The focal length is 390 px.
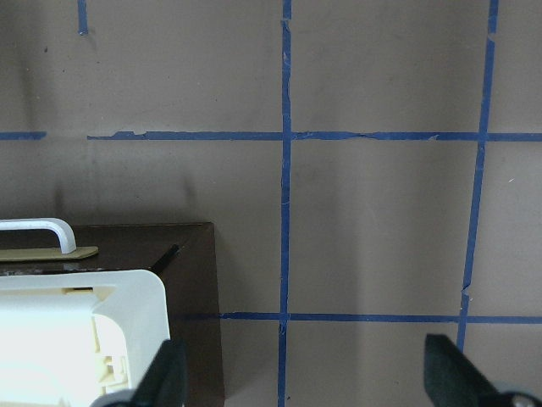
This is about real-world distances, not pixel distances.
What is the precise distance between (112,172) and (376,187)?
1.099 feet

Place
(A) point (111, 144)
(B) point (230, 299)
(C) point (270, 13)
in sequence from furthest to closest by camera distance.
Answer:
(B) point (230, 299) → (A) point (111, 144) → (C) point (270, 13)

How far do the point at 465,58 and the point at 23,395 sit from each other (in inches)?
20.86

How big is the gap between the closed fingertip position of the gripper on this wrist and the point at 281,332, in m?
0.391

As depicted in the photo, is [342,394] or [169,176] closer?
[169,176]

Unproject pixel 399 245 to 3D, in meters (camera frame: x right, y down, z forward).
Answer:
(0.159, 0.057, 0.505)

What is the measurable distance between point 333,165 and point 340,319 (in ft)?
0.678

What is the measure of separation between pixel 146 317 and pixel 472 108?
0.430 metres

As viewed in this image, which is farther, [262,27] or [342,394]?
[342,394]

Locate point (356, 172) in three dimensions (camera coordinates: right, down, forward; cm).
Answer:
(10.0, -3.5, 49.0)

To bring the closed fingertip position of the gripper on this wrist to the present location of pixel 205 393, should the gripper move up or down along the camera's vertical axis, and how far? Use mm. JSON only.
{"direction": "down", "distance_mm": 157}

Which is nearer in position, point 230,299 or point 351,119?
point 351,119

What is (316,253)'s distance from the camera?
510 millimetres

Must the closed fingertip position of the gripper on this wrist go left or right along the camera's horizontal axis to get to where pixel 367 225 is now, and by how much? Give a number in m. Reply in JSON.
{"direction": "right", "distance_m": 0.107}

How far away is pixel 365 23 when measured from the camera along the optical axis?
1.501 ft

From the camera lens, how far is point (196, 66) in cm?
47.1

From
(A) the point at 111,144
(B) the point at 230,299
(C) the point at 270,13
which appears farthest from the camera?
(B) the point at 230,299

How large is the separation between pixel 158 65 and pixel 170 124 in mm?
70

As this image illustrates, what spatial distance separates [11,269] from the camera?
33.7cm

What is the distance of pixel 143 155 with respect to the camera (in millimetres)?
493

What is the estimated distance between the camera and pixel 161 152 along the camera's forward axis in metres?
0.491

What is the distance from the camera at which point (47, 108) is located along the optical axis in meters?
0.485

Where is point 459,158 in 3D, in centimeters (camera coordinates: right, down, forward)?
(22.6, -5.2, 48.3)

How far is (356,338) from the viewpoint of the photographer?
53.0cm

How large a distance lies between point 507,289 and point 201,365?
39.9 cm

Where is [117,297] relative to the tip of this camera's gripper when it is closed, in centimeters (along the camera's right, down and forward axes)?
(-11.4, 0.3, 9.5)

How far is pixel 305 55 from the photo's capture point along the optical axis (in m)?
0.466
